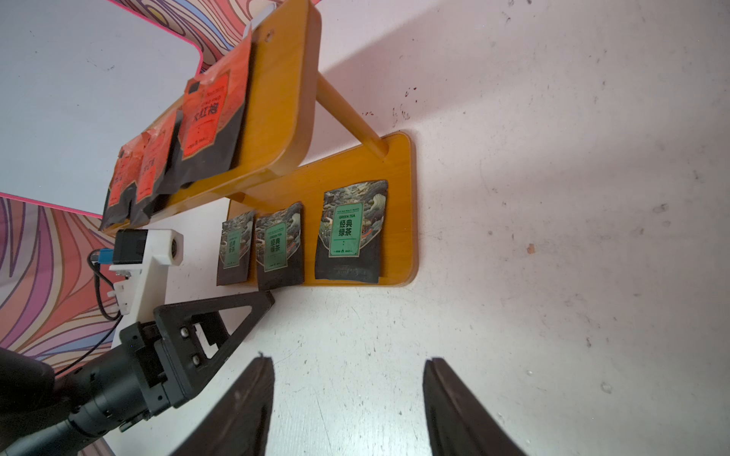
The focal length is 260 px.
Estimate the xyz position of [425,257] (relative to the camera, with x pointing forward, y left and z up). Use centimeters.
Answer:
(21.1, -6.0, -2.2)

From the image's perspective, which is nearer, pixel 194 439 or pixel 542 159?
pixel 194 439

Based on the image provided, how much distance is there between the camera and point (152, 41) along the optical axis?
478 mm

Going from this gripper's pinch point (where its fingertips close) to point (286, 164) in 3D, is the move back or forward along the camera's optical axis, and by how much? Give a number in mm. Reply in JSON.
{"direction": "forward", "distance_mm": 21}

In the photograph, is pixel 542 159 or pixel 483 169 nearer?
pixel 542 159

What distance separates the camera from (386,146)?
24.6cm

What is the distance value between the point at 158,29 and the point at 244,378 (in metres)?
0.656

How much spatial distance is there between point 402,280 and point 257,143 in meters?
0.143

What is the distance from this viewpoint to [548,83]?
19.0cm

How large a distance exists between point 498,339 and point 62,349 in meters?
0.834

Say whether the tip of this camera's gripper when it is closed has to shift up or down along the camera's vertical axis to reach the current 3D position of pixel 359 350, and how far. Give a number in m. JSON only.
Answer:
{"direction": "down", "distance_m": 0.050}

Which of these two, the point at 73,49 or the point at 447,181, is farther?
the point at 73,49

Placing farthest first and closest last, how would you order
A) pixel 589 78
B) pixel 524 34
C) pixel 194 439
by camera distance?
1. pixel 524 34
2. pixel 589 78
3. pixel 194 439

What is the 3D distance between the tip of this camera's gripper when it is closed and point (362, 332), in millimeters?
137

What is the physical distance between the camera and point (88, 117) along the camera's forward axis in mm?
424

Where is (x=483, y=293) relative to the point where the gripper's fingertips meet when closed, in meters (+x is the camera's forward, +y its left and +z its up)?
(0.086, -0.092, 0.007)

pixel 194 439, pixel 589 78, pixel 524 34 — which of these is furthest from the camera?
pixel 524 34

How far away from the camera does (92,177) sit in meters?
0.421

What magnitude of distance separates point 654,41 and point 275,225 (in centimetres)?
33.5

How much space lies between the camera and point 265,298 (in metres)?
0.223

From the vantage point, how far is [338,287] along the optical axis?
0.254m

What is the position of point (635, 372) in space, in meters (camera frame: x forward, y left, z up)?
(0.134, -0.149, -0.071)

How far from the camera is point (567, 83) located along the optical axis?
0.183 metres

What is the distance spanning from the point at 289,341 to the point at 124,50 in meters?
0.563

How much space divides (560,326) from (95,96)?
26.74 inches

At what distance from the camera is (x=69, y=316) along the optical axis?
0.562 m

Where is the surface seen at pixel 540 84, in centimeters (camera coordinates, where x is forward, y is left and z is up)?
(19.3, -14.3, 10.1)
